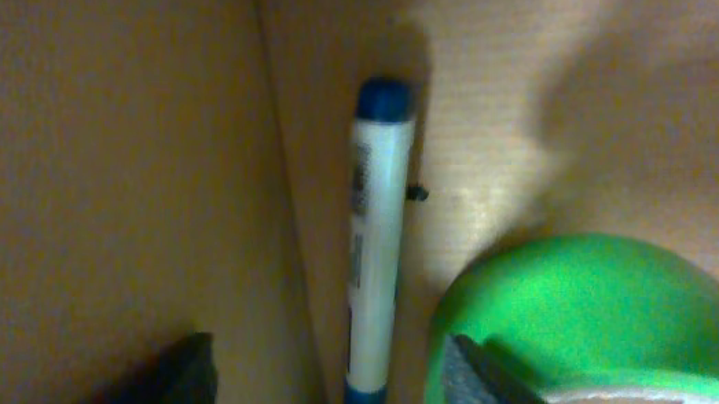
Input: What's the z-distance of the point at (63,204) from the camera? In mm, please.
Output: 59 mm.
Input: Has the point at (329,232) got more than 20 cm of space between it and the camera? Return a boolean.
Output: False
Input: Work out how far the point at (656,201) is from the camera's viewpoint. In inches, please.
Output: 4.8 in.
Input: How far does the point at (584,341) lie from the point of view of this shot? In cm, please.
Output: 10.5 cm.
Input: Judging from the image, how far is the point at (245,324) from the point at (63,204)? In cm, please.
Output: 6.1 cm.
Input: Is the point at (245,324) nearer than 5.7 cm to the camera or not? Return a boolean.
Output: False
